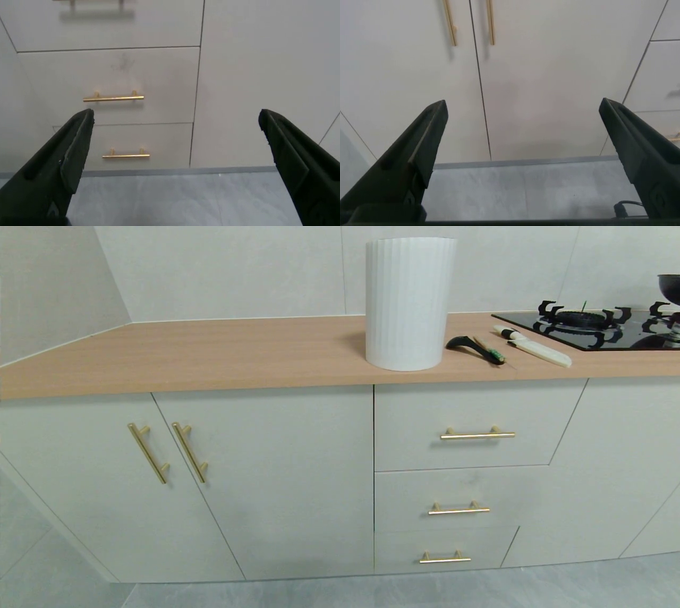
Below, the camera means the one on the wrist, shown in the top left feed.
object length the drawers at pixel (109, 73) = 408 mm.
